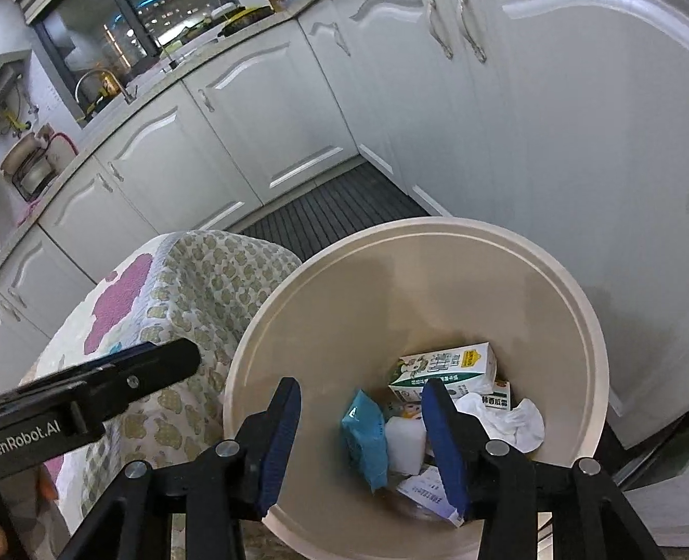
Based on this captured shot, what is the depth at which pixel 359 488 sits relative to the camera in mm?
296

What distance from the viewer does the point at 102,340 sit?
0.24 m

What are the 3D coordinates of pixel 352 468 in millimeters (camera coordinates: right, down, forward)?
(8, 214, 324)

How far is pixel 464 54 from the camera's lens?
32.3 cm

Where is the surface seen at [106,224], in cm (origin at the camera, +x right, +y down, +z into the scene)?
(-102.9, -26.3, 109.9)

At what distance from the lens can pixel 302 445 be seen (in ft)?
0.89

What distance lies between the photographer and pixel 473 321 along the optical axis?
0.31m

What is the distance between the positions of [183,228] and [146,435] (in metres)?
1.30

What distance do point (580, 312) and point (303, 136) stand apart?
122.6 centimetres

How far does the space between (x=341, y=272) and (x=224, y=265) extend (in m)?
0.18

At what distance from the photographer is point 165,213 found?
1184 mm

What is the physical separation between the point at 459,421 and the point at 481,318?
23.6cm

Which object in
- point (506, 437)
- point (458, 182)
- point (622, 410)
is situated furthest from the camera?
point (458, 182)

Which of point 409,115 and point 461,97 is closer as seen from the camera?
point 461,97

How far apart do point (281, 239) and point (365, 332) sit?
2.999 feet

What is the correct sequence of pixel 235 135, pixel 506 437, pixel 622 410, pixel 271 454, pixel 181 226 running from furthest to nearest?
pixel 181 226, pixel 235 135, pixel 622 410, pixel 506 437, pixel 271 454

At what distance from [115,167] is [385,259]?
4.095ft

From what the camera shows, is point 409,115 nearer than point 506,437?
No

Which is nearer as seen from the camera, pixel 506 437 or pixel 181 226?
pixel 506 437

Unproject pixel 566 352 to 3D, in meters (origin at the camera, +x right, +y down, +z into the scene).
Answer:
(0.152, 0.047, 0.179)

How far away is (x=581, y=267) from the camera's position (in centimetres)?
32.9

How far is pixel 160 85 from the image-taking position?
85.8 centimetres

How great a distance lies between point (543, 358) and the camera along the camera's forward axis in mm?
224
